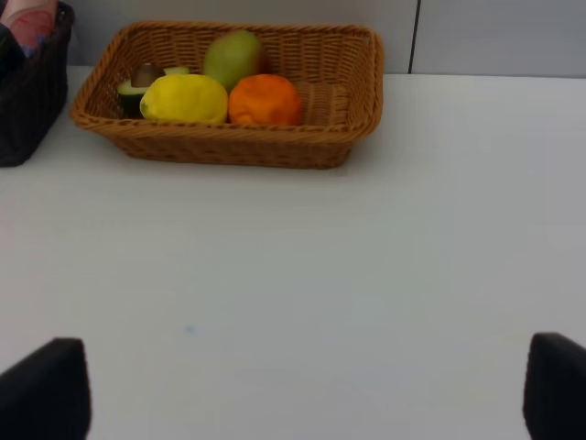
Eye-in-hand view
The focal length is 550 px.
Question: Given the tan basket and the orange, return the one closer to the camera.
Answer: orange

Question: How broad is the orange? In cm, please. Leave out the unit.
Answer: 7.2

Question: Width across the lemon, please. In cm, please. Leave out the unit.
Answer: 4.7

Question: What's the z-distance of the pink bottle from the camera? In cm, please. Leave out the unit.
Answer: 57.8

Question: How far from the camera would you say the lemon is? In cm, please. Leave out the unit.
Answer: 53.2

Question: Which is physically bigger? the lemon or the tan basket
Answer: tan basket

